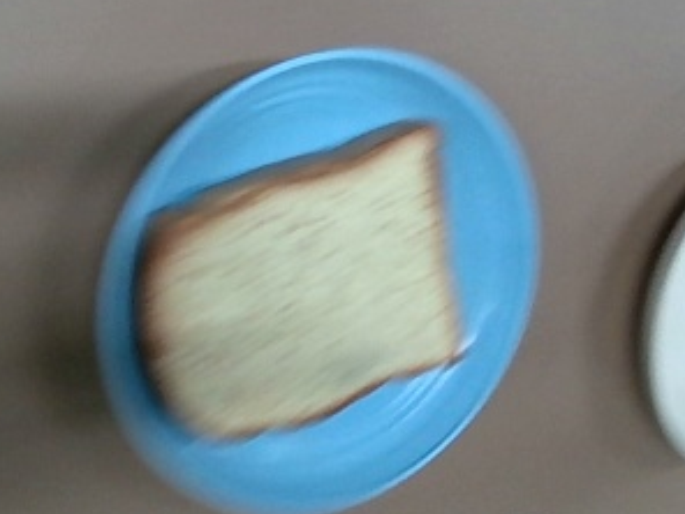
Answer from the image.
the bread slice located at (292, 290) width across	13.8 cm
range to the blue plate located at (308, 105)	36.7 cm
the bread slice located at (292, 290) camera depth	35.5 cm
